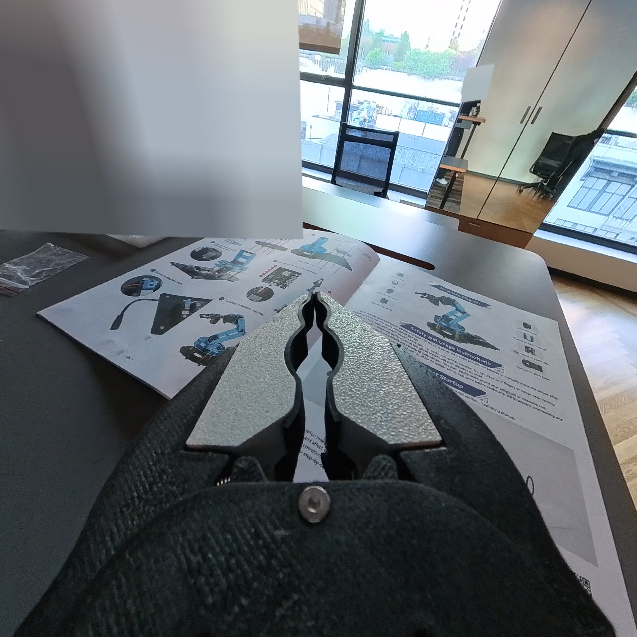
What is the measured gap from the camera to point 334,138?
3.201 metres

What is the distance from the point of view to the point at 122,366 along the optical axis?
18.7 cm

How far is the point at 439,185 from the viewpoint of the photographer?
244.6 centimetres

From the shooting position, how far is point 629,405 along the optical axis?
1.592m

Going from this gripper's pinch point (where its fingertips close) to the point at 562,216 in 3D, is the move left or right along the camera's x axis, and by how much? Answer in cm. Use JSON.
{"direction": "right", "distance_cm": 246.8}

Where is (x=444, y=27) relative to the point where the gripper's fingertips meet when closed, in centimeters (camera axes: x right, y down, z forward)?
(108.8, -250.9, 216.0)

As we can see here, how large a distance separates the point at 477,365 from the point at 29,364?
1.130ft

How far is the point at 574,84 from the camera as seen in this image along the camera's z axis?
5.800ft

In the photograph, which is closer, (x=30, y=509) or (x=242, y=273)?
(x=30, y=509)

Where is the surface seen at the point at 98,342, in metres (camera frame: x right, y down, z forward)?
(-0.168, 0.018, 0.204)

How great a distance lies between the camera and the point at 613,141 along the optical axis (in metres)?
2.277

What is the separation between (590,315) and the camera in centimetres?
227.7

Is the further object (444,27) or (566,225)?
(566,225)

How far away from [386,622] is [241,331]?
0.640ft

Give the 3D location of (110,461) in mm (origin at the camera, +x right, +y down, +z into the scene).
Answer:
(-116, 79, 148)

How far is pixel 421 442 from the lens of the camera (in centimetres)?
6.5

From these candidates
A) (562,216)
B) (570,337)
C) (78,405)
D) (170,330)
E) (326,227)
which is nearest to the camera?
(78,405)

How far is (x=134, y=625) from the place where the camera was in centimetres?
3.8

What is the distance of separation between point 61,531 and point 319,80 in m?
3.899

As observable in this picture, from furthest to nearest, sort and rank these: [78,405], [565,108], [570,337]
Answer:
[565,108], [570,337], [78,405]

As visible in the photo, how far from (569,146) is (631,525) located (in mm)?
2771

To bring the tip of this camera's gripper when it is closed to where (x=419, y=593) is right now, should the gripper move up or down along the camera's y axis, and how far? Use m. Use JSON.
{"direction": "down", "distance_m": 0.055}

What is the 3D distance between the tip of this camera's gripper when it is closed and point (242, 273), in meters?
0.159

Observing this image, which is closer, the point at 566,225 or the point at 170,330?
the point at 170,330

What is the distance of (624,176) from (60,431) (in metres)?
3.851

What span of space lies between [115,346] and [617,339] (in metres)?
3.102

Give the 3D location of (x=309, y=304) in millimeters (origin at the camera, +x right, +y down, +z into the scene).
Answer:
(-4, -7, 123)
